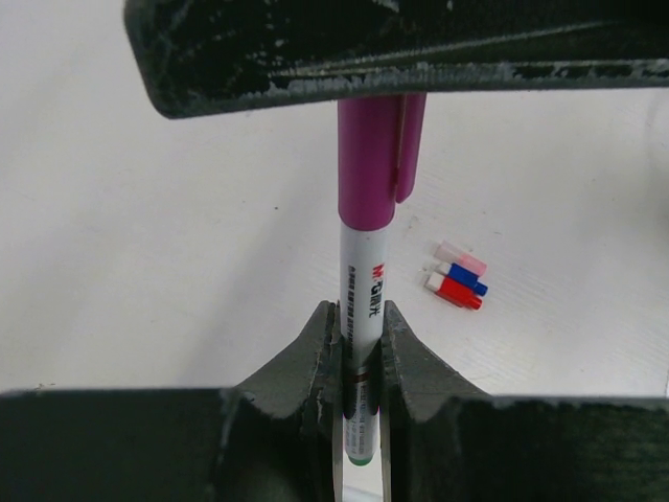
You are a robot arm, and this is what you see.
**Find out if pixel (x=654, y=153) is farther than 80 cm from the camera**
no

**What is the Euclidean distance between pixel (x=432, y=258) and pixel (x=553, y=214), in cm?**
11.6

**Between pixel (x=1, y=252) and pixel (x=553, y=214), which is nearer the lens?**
pixel (x=1, y=252)

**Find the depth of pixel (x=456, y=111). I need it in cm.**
38.4

